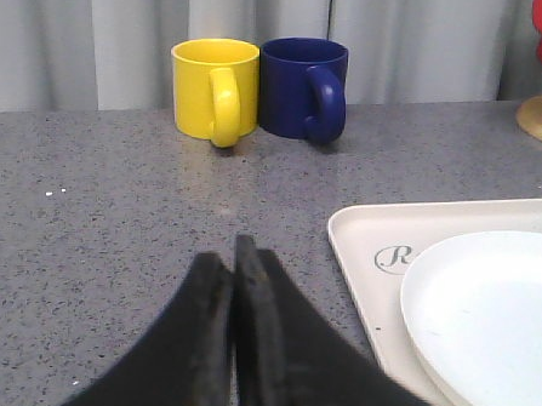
Let me know the depth of pixel (115, 349). Give it in cm. Leave out the unit.
34.5
Looking at this photo, what's the depth of pixel (368, 298) in cm? Leave out the unit.
39.4
At what distance from the camera does pixel (323, 222) appear in cm? Leave out the unit.
47.1
camera to pixel (269, 22) distance pls
Give it in cm. Leave out the unit.
64.5
what depth is pixel (444, 64) at
Give it in cm. Leave out the unit.
67.9
What's the length of the vector from pixel (129, 47) to pixel (370, 86) in cm? Leave out the unit.
27.9
Depth reading at pixel (129, 47) in cm? Leave out the unit.
62.9
How far are pixel (444, 64) and pixel (323, 222) from each other in cm? Leave out the unit.
31.1
